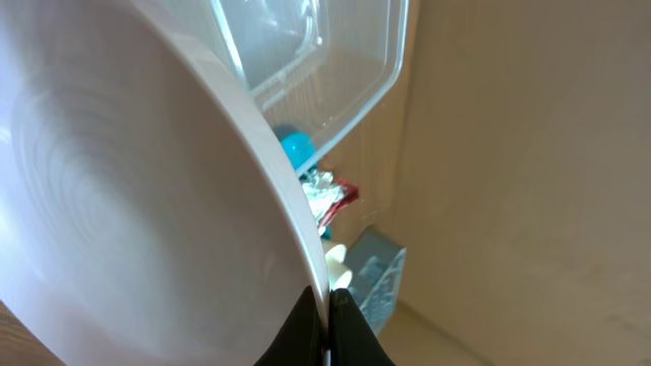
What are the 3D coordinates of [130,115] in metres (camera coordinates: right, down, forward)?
(-0.066, -0.023, 0.111)

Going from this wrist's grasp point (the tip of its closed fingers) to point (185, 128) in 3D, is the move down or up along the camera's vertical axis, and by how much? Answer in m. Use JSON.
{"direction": "up", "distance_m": 0.051}

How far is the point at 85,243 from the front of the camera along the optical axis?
0.459ft

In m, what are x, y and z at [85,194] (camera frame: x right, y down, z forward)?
(-0.097, 0.004, 0.133)

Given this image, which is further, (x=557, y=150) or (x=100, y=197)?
(x=557, y=150)

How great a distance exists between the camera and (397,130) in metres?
0.70

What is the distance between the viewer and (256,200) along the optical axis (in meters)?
0.11

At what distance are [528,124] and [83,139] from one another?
1.981 ft

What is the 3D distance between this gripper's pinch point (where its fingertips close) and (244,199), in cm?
4.2

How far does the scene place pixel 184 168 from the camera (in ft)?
0.38

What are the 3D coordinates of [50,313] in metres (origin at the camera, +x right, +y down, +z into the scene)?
(-0.119, 0.056, 0.141)

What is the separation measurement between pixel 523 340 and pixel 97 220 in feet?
3.68

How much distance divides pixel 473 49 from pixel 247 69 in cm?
39.2

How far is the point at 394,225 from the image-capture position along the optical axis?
1.00 m

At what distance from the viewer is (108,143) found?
120 mm

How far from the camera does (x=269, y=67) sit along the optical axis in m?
0.34

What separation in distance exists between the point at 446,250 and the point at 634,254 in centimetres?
41.1

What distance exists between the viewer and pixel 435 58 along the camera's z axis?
0.58 metres

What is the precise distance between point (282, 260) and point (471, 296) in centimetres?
101.5

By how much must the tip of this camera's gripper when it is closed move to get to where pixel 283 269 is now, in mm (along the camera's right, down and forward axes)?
(-14, -4, 21)

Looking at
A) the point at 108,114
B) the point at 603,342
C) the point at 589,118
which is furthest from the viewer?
the point at 603,342

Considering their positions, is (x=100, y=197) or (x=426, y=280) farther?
(x=426, y=280)

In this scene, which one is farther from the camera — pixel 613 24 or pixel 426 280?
pixel 426 280

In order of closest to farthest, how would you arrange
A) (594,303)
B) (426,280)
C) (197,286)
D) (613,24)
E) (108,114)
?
(108,114) → (197,286) → (613,24) → (594,303) → (426,280)

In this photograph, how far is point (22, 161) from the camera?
0.410 ft

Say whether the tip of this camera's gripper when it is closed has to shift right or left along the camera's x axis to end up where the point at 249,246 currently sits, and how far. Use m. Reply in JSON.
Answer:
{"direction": "left", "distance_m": 0.027}

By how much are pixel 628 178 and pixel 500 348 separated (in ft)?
2.53
